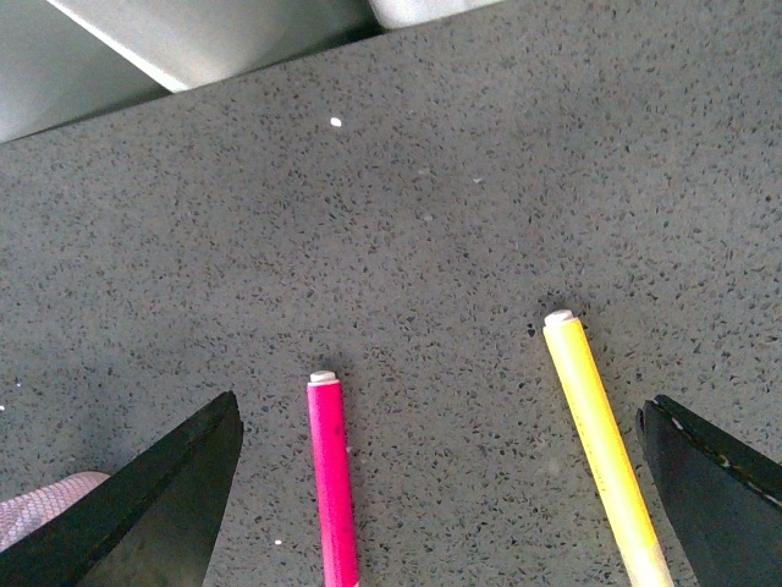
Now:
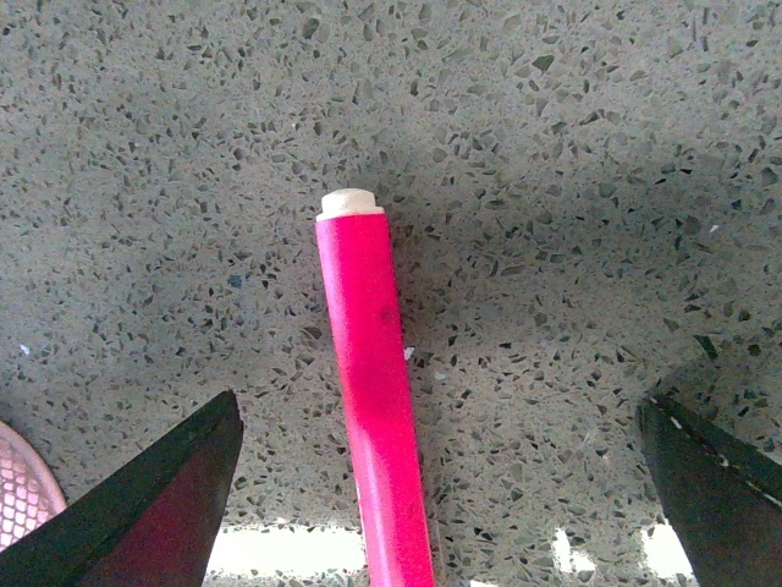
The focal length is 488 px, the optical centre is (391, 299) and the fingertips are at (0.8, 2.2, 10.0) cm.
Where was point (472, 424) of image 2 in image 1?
[378, 487]
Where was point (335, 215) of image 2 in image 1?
[315, 384]
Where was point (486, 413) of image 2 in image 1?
[385, 481]
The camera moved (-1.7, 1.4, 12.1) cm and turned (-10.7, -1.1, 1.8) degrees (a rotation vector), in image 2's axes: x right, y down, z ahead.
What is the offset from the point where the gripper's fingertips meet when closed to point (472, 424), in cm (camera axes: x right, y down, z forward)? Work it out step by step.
In image 1: (378, 487)
Lens distortion: small
Corrected for the turn = (378, 487) rotated by (10.7, 1.1, -1.8) degrees = (392, 388)
Parallax in x = 392 − 472 = -80 px
Pixels from centre = 392 − 391 = 1 px
Depth = (focal length × move right − pixels from centre × move ahead) ÷ parallax = (488 × (-1.7) − 1 × 12.1) ÷ (-80) = (-829.6 − 12.1) ÷ (-80) = -841.7 ÷ (-80) = 10.5 cm
Right of the camera = (x − centre x) × depth ÷ focal length = (472 − 391) × 10.5 ÷ 488 = 1.7 cm
Down from the camera = (y − centre y) × depth ÷ focal length = (424 − 299) × 10.5 ÷ 488 = 2.7 cm
Offset = (right, down, depth) − fingertips = (1.7, 2.7, 10.5) − (0.8, 2.2, 10.0) = (0.9, 0.5, 0.5) cm
If I closed now, would that point be between the fingertips? yes
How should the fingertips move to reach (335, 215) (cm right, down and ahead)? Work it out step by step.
In image 1: (315, 384)
Lens distortion: small
Corrected for the turn = (315, 384) rotated by (10.7, 1.1, -1.8) degrees = (327, 294)
Parallax in y = 294 − 215 = 79 px
Pixels from centre = 294 − 299 = -5 px
Depth = (focal length × move down − pixels from centre × move ahead) ÷ parallax = (488 × 1.4 − (-5) × 12.1) ÷ 79 = (683.2 − (-60.5)) ÷ 79 = 743.7 ÷ 79 = 9.4 cm
Right of the camera = (x − centre x) × depth ÷ focal length = (335 − 391) × 9.4 ÷ 488 = -1.1 cm
Down from the camera = (y − centre y) × depth ÷ focal length = (215 − 299) × 9.4 ÷ 488 = -1.6 cm
Offset = (right, down, depth) − fingertips = (-1.1, -1.6, 9.4) − (0.8, 2.2, 10.0) = (-1.9, -3.8, -0.6) cm
If I closed now, would that point be between the fingertips? no
